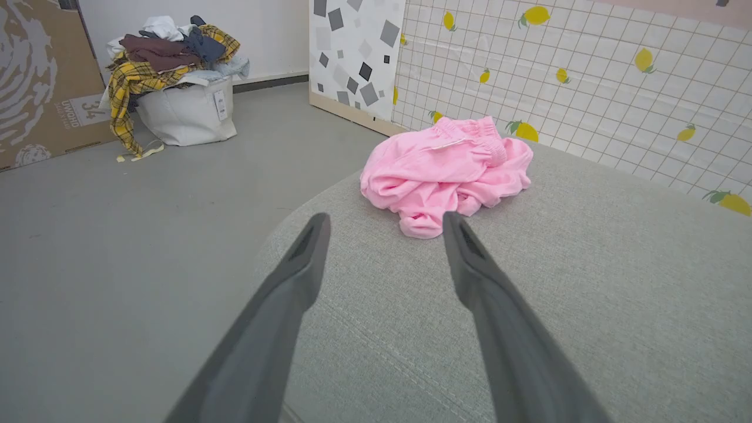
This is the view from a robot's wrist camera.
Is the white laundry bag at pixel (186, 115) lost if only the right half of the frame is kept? yes
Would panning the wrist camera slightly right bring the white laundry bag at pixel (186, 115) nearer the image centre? no
